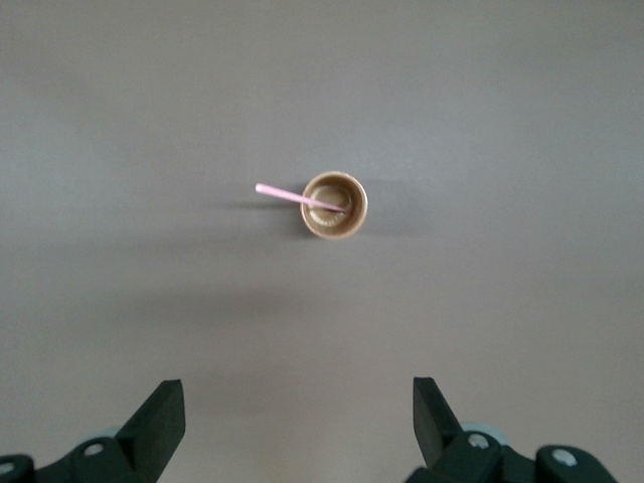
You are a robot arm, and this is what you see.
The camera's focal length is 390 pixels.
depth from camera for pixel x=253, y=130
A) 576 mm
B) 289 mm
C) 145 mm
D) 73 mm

A

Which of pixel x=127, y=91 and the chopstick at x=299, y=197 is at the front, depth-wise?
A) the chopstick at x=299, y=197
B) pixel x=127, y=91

A

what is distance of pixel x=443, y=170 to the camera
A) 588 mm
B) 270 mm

A

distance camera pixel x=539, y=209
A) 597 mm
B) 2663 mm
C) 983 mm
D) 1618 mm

A

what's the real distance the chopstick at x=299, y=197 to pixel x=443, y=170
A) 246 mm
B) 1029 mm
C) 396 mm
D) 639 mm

A

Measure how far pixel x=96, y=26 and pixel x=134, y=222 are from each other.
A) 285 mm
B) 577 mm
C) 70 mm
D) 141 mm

A

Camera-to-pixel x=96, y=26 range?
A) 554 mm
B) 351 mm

A

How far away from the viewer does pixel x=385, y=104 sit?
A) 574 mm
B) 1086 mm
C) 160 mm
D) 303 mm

A

